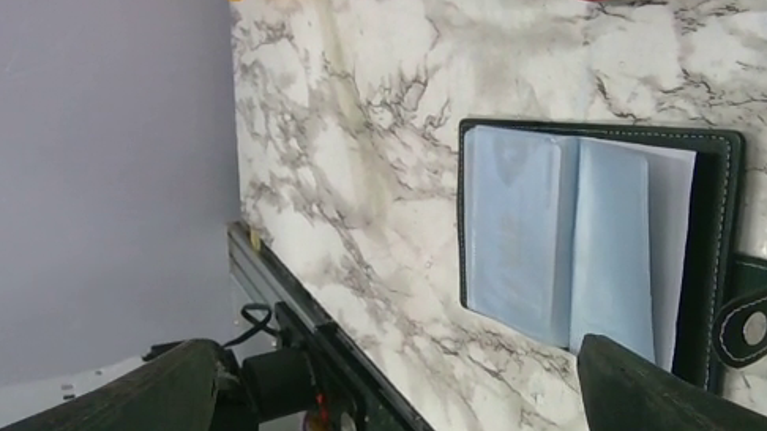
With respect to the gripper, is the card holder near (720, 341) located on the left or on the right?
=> right
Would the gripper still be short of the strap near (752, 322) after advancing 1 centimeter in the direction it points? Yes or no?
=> Yes.
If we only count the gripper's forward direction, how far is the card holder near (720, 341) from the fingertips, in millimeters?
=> 17
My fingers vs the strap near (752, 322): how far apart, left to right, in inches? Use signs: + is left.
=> -4.0
